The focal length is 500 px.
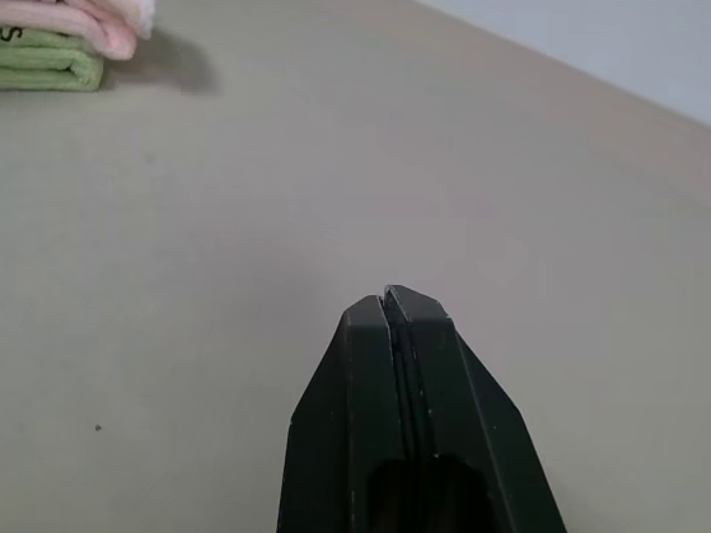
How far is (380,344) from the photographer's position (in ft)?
0.237

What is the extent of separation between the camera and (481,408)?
0.065m

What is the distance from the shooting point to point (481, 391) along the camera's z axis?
0.067m

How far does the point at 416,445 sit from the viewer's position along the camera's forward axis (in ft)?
0.202

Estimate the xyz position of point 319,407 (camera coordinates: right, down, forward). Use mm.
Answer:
(-5, 19, 66)

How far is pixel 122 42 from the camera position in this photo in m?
0.351

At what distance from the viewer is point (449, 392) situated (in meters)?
0.065

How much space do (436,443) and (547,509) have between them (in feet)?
0.047

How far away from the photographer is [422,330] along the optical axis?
0.242 ft

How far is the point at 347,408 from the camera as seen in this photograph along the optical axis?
64mm

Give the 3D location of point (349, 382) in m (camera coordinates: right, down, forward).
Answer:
(-0.001, 0.015, 0.066)

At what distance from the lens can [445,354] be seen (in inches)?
2.77

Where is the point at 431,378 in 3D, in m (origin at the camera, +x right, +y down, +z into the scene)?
(0.010, 0.015, 0.067)
